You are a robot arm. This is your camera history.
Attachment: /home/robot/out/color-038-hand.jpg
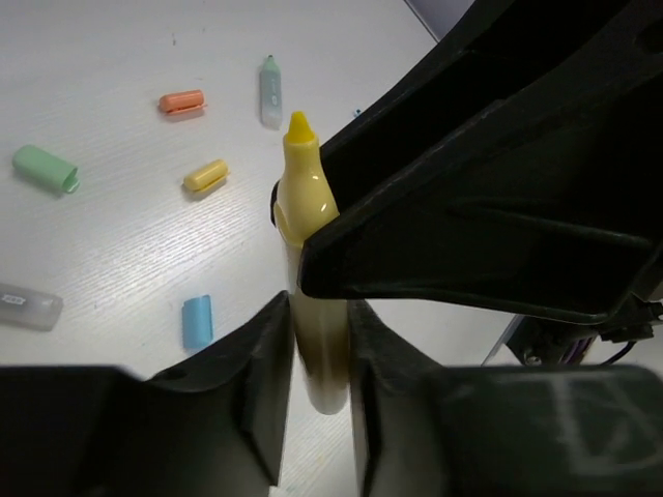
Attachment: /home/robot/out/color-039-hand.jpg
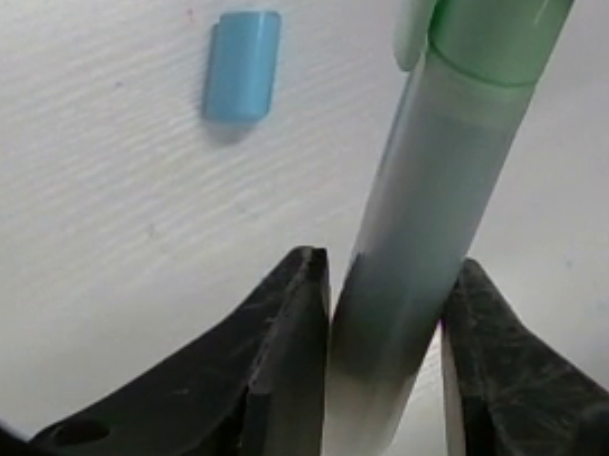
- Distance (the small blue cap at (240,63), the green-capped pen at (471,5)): 23 centimeters
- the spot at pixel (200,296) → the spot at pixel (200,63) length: 9 centimeters
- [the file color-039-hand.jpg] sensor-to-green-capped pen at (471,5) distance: 10 centimeters
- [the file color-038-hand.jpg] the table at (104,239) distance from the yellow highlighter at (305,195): 31 centimeters
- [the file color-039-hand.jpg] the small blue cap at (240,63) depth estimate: 32 centimeters
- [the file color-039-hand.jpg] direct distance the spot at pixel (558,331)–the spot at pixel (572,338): 1 centimeter
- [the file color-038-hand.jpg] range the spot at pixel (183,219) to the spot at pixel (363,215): 32 centimeters
